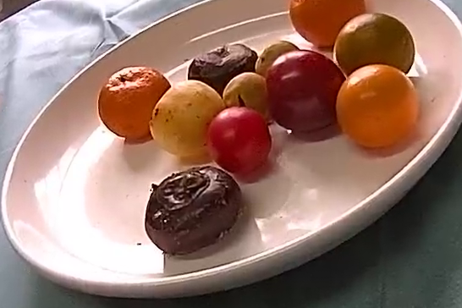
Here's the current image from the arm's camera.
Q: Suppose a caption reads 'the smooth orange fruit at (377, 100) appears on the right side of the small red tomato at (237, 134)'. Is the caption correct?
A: Yes
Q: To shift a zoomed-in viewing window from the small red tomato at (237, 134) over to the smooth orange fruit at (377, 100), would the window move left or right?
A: Right
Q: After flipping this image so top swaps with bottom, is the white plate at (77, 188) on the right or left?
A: Left
